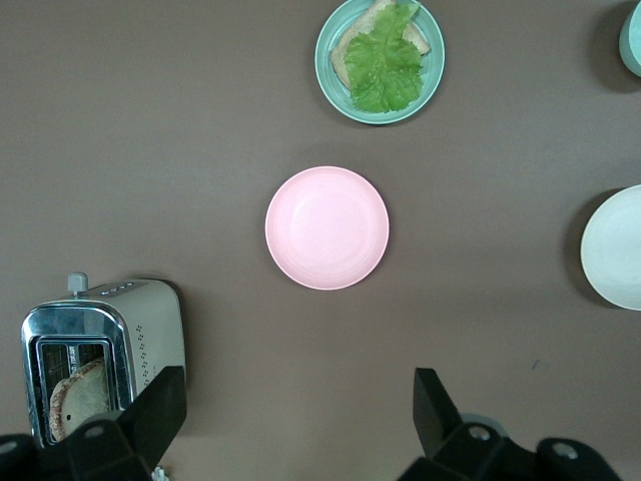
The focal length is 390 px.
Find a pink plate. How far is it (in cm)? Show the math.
Position in the image: (326, 224)
Opposite edges: (265, 227), (388, 227)
Apparent size = 388 − 265 = 123 px
Actual size ≈ 19.8 cm
Distance from the camera = focal length × actual size / apparent size = 390 × 19.8 / 123 = 62.8 cm
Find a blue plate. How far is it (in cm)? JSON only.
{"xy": [433, 64], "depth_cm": 59.9}
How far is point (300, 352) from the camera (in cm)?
67.1
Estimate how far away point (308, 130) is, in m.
0.64
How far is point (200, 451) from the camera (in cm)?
70.4
